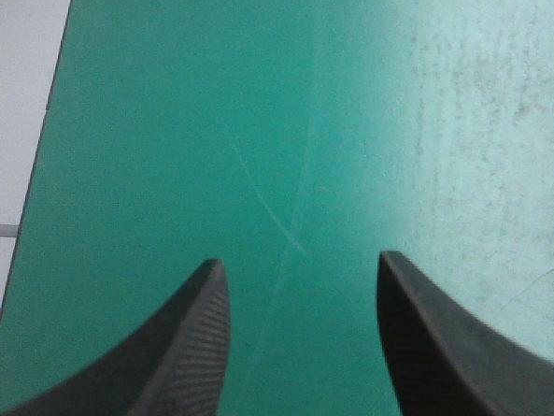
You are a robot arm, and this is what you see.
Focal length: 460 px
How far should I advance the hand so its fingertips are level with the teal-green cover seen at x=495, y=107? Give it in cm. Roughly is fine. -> 17
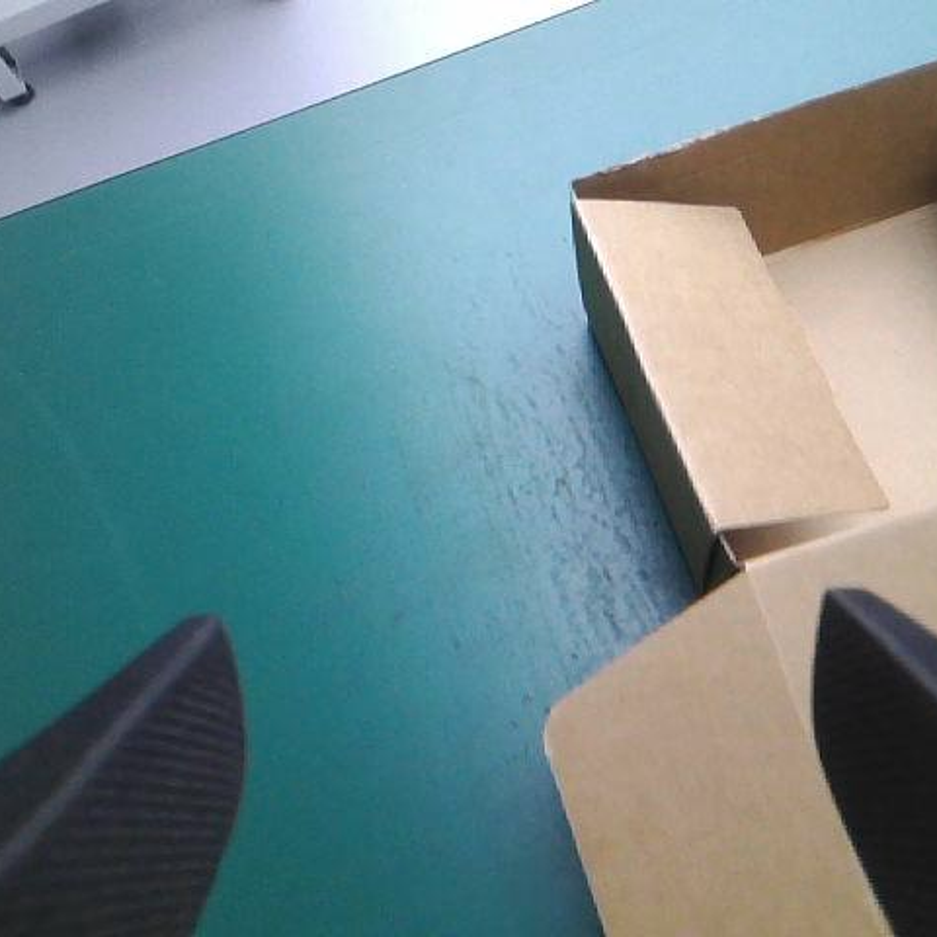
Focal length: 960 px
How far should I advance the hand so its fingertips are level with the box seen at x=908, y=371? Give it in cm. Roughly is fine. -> 38
